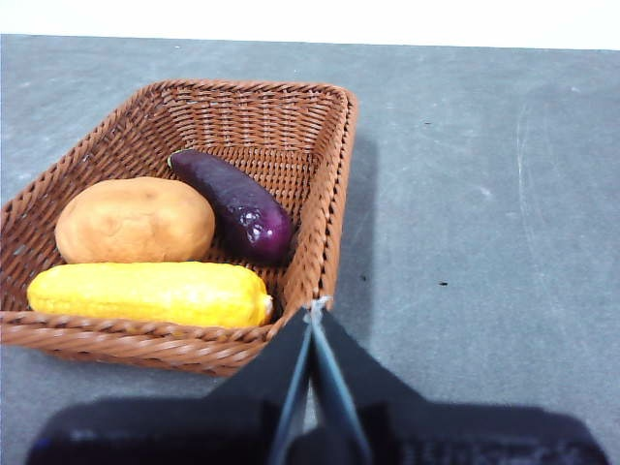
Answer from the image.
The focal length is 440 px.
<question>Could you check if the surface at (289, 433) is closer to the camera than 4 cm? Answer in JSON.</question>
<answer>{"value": false}</answer>
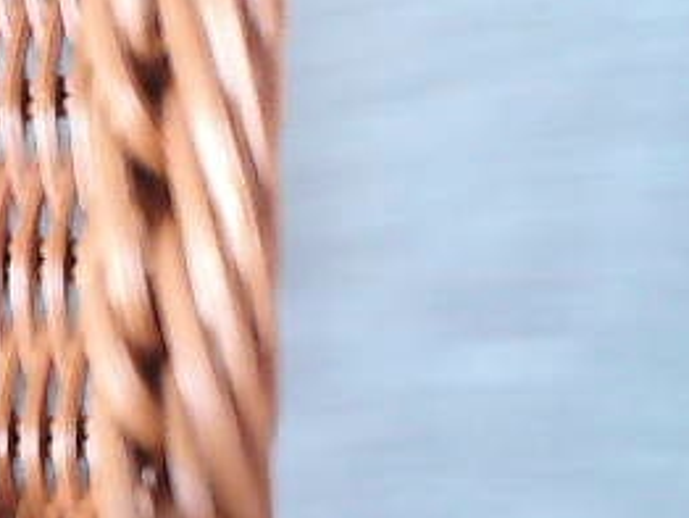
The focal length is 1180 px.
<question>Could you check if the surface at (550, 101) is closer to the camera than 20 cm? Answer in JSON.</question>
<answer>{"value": false}</answer>
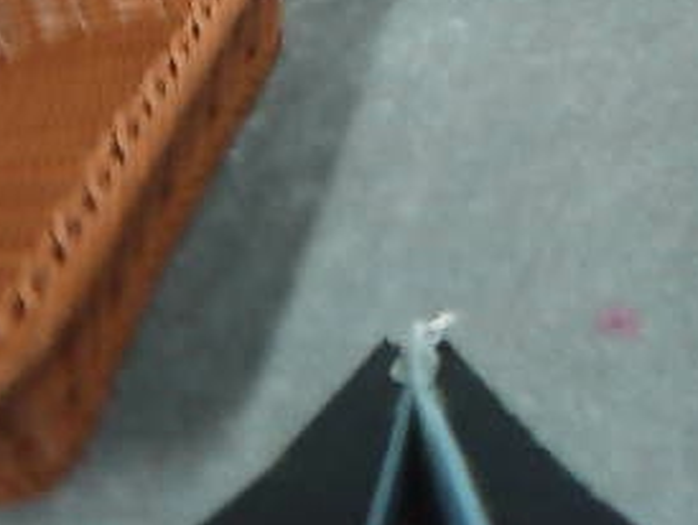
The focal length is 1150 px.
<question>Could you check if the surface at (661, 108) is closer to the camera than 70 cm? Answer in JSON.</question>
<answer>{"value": true}</answer>
